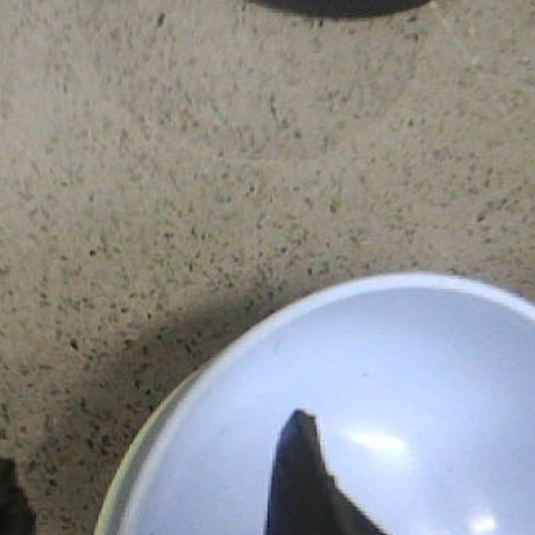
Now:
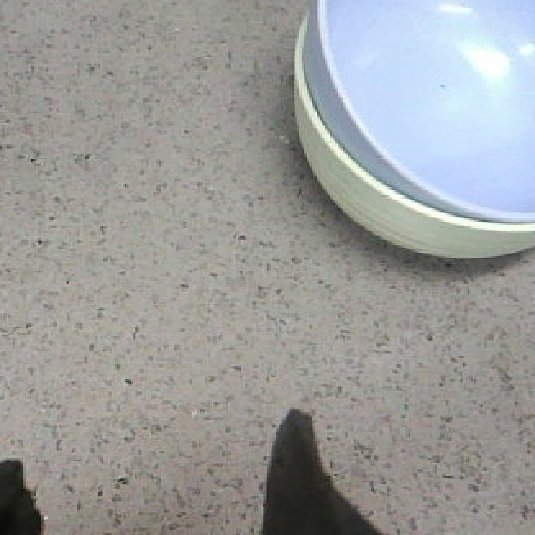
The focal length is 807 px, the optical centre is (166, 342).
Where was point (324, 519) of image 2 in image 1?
on the gripper
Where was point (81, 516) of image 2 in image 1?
out of view
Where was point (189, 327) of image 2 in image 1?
out of view
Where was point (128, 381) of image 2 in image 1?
out of view
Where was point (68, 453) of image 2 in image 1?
out of view
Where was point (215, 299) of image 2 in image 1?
out of view
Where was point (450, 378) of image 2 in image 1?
out of view
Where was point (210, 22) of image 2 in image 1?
out of view
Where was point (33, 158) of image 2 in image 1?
out of view
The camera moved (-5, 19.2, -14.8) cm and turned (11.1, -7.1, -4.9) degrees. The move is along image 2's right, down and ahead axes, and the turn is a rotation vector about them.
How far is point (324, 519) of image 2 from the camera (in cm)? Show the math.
Match in image 1: it moves with the camera, so can't triangulate
Depth: about 9.7 cm
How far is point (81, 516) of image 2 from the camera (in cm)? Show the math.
Match in image 1: out of view, so can't triangulate
Depth: about 27.6 cm
